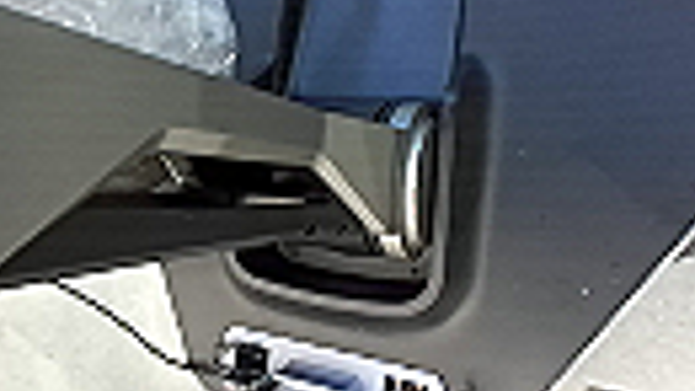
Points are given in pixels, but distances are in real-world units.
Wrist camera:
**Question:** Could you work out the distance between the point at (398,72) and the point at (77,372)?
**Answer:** My estimate is 1007 mm.

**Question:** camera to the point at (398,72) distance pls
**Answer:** 443 mm or so.

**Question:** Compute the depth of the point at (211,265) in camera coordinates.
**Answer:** Roughly 514 mm from the viewpoint.

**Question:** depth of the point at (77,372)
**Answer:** It's roughly 1065 mm from the lens.

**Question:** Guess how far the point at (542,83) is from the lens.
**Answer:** It's about 373 mm away.

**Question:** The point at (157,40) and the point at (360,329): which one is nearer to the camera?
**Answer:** The point at (157,40), it seems.

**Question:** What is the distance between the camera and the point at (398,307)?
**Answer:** I'd estimate 394 mm.

